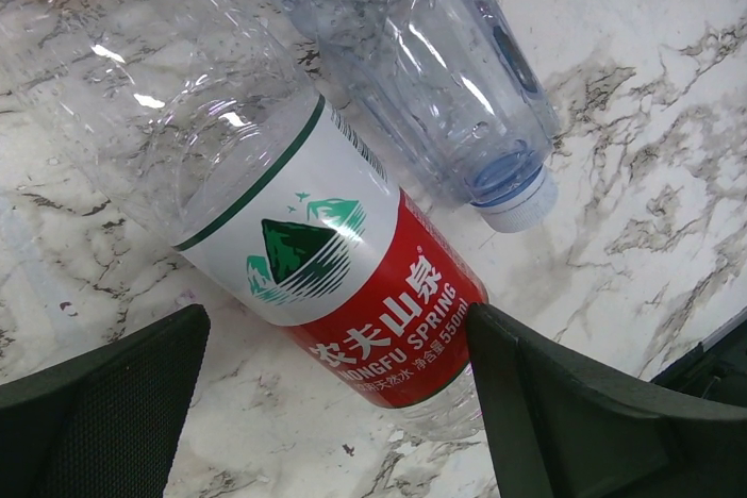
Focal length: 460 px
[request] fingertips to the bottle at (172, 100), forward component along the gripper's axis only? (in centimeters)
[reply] 5.9 centimeters.
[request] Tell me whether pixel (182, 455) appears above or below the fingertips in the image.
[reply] Below.
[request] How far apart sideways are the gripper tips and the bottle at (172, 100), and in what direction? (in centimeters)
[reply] Left by 5.5 centimeters.
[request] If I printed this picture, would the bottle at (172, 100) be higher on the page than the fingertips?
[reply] Yes.
